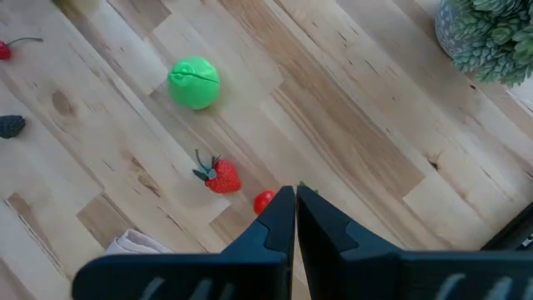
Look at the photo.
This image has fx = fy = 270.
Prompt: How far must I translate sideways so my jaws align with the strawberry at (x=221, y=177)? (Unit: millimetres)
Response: It comes to 58 millimetres to the left.

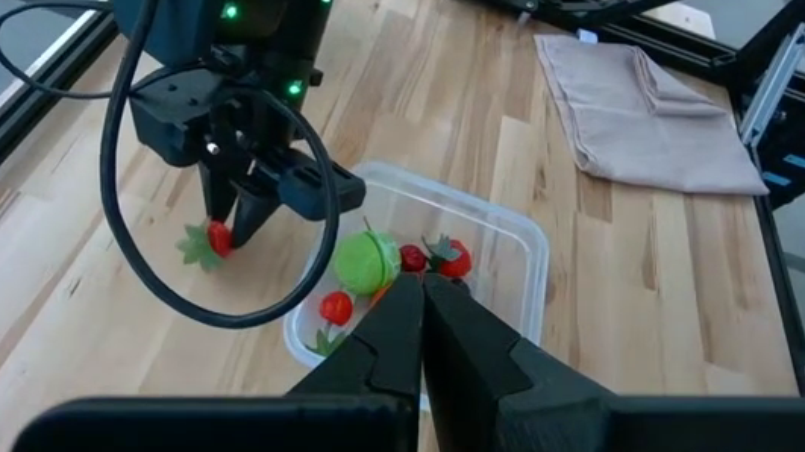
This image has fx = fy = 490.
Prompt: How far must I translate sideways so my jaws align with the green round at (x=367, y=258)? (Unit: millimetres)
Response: It comes to 25 millimetres to the left.

